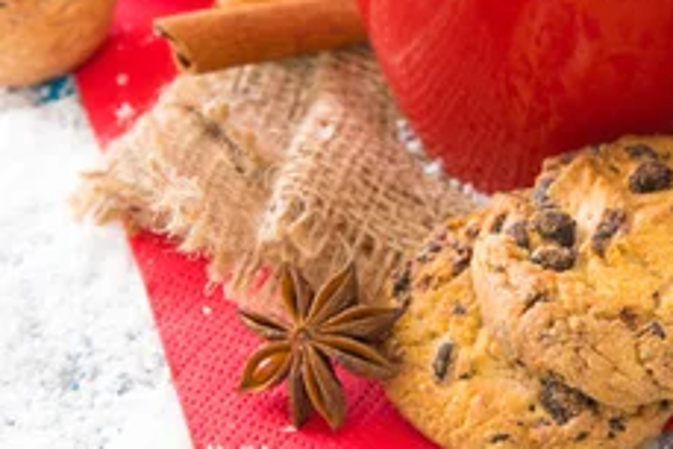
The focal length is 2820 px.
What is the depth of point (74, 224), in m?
0.486
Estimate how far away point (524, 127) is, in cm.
46.4
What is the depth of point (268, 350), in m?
0.445
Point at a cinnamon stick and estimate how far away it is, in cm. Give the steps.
Position in the image: (263, 30)
Edges: (168, 42), (360, 19)
Size in the image = √((360 - 168)² + (42 - 19)²) = 193 px
True size ≈ 3.4 cm
Depth = focal length × true size / size in the image = 2820 × 3.4 / 193 = 49.7 cm
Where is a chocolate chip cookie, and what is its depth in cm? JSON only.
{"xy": [656, 271], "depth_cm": 42.9}
